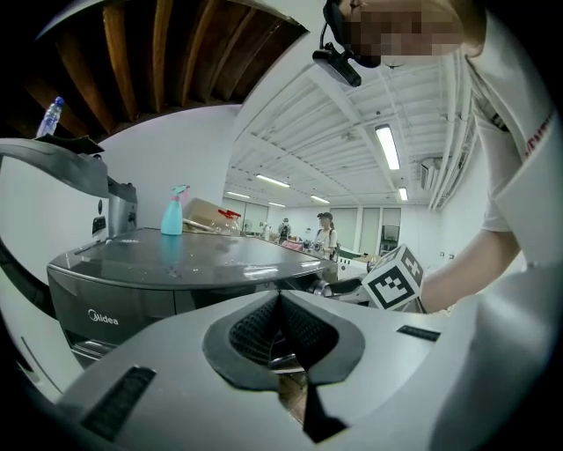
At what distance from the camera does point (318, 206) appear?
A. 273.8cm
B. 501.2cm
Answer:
B
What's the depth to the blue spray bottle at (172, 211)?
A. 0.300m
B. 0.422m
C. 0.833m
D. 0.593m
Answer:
B
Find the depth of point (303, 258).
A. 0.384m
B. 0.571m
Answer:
A
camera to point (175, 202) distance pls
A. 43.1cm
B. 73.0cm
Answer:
A
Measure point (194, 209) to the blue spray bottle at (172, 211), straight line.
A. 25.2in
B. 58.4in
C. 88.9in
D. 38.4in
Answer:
D
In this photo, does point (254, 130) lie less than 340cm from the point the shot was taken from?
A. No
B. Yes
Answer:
B
